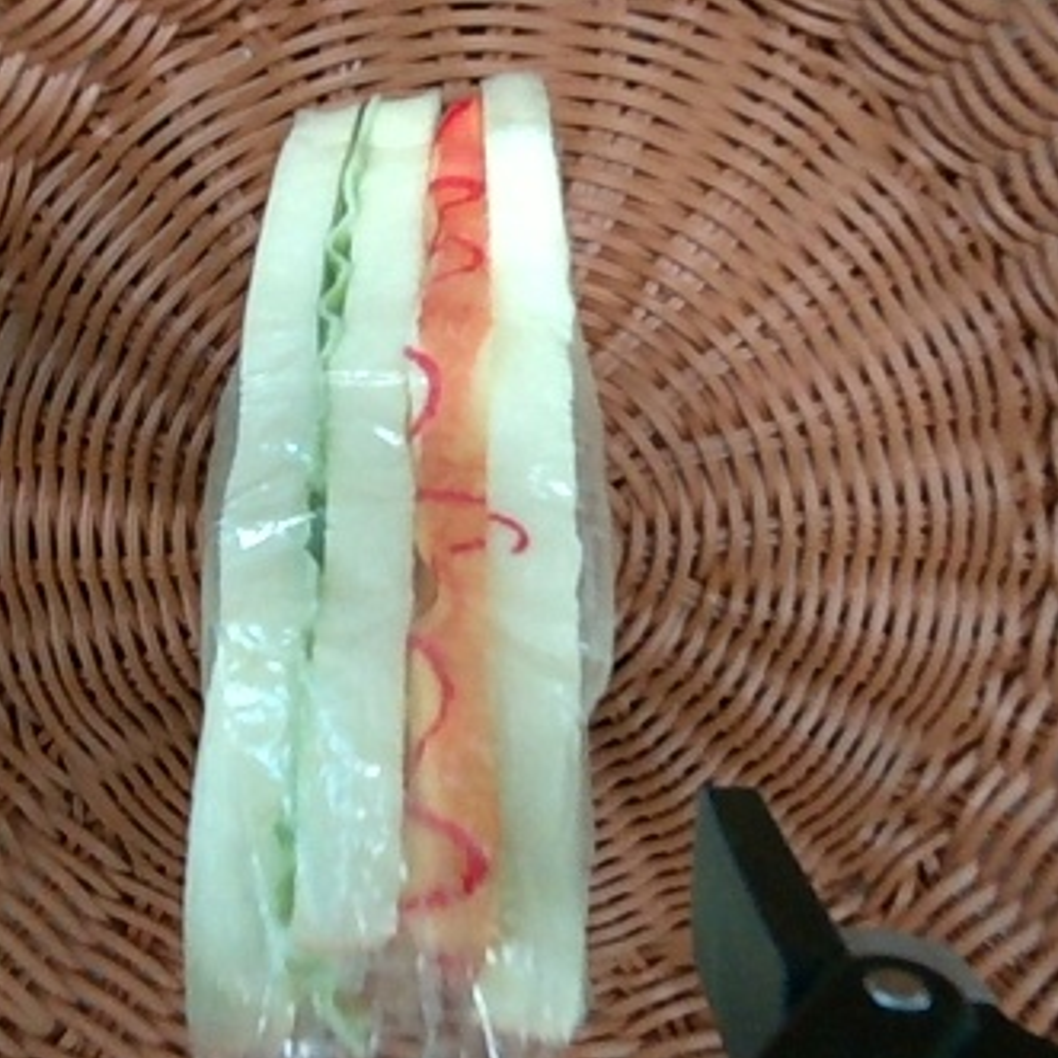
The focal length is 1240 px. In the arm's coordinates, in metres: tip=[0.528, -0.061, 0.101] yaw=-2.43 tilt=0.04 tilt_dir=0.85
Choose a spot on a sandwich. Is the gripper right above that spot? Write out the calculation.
Sandwich: pixel (407, 586)
Going straight down, the gripper lands at: (338, 806)
Offset right in the picture ≈ 0.010 m
Offset up in the picture ≈ 0.031 m
Picture right, in the arm's axes = (cos(yaw), sin(yaw)) = (cos(-2.43), sin(-2.43)) = (-0.757, -0.653)
Picture up, in the arm's axes = (-sin(yaw), cos(yaw)) = (0.653, -0.757)
Move = offset right × picture right + offset up × picture up = 0.010 × (-0.757, -0.653) + 0.031 × (0.653, -0.757) = (0.013, -0.030) m
Goal = tip + move = (0.528, -0.061) + (0.013, -0.030) = (0.541, -0.091) m
Length of the move = √(0.013² + (-0.030)²) = 0.033 m
Lined up (within 0.02 m)? 0.033 ≥ 0.02, so no
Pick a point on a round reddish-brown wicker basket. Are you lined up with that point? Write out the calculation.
Round reddish-brown wicker basket: pixel (931, 266)
Going straight down, the gripper lands at: (338, 806)
Offset right in the picture ≈ 0.106 m
Offset up in the picture ≈ 0.066 m
Picture right, in the arm's axes = (cos(yaw), sin(yaw)) = (cos(-2.43), sin(-2.43)) = (-0.757, -0.653)
Picture up, in the arm's axes = (-sin(yaw), cos(yaw)) = (0.653, -0.757)
Move = offset right × picture right + offset up × picture up = 0.106 × (-0.757, -0.653) + 0.066 × (0.653, -0.757) = (-0.037, -0.119) m
Goal = tip + move = (0.528, -0.061) + (-0.037, -0.119) = (0.491, -0.180) m
Length of the move = √((-0.037)² + (-0.119)²) = 0.125 m
Lined up (within 0.02 m)? 0.125 ≥ 0.02, so no
